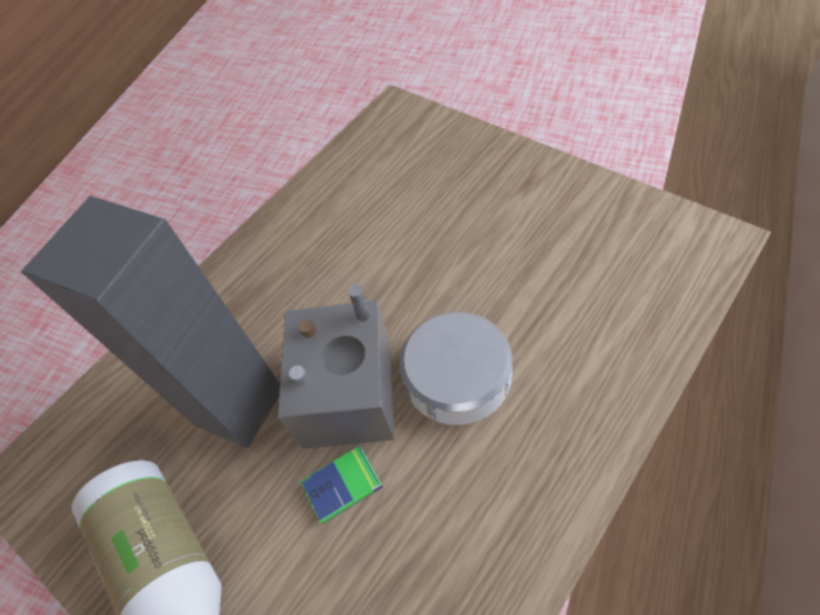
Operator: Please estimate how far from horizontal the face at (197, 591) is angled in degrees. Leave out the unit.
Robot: 57
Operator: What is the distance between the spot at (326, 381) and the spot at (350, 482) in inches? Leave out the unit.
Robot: 3.1
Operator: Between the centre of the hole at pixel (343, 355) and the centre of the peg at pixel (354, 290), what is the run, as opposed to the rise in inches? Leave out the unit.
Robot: 1.4
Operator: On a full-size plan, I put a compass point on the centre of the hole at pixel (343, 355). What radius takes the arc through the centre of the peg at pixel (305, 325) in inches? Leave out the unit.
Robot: 1.3
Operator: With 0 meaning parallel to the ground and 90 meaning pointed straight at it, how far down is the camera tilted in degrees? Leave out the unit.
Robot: 57
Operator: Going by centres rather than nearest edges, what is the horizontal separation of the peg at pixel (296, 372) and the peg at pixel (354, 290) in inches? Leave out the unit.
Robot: 2.6
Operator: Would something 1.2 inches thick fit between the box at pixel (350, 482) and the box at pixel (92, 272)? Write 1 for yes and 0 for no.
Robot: 1
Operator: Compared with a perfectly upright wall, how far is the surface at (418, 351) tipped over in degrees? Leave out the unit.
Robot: 90
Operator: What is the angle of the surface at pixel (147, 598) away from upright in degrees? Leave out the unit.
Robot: 87
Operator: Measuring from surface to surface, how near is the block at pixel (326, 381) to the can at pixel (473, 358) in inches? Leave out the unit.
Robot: 0.4
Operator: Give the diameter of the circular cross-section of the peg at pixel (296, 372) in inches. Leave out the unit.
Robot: 0.4
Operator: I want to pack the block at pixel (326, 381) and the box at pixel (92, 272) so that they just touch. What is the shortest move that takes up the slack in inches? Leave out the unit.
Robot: 0.7
